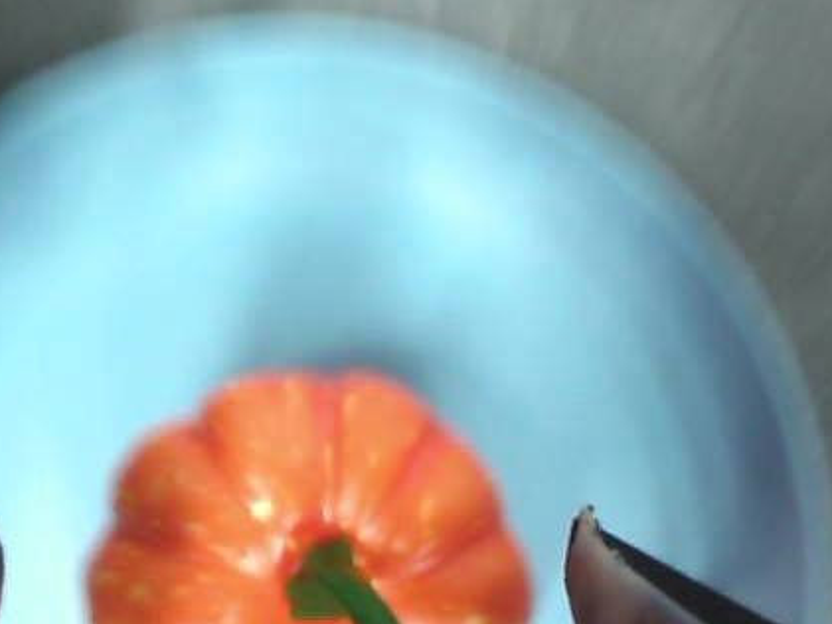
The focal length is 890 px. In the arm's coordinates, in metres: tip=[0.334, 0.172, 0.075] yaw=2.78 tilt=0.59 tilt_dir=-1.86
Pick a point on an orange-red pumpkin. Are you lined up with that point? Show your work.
Orange-red pumpkin: at (311, 621)
Spot straight below the gripper: (286, 543)
Offset right in the picture ≈ 0.004 m
Offset up in the picture ≈ -0.013 m
Picture right, in the arm's axes = (cos(yaw), sin(yaw)) = (cos(2.78), sin(2.78)) = (-0.935, 0.354)
Picture up, in the arm's axes = (-sin(yaw), cos(yaw)) = (-0.354, -0.935)
Move = offset right × picture right + offset up × picture up = 0.004 × (-0.935, 0.354) + (-0.013) × (-0.354, -0.935) = (0.001, 0.014) m
New position = tip + move = (0.334, 0.172) + (0.001, 0.014) = (0.335, 0.186) m
Distance to move = √(0.001² + 0.014²) = 0.014 m
Lined up (within 0.02 m)? 0.014 < 0.02, so yes
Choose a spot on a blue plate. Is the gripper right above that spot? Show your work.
Blue plate: at (291, 196)
Spot straight below the gripper: (286, 543)
Offset right in the picture ≈ -0.002 m
Offset up in the picture ≈ 0.078 m
Picture right, in the arm's axes = (cos(yaw), sin(yaw)) = (cos(2.78), sin(2.78)) = (-0.935, 0.354)
Picture up, in the arm's axes = (-sin(yaw), cos(yaw)) = (-0.354, -0.935)
Move = offset right × picture right + offset up × picture up = -0.002 × (-0.935, 0.354) + 0.078 × (-0.354, -0.935) = (-0.026, -0.074) m
New position = tip + move = (0.334, 0.172) + (-0.026, -0.074) = (0.308, 0.098) m
Distance to move = √((-0.026)² + (-0.074)²) = 0.078 m
Lined up (within 0.02 m)? 0.078 ≥ 0.02, so no
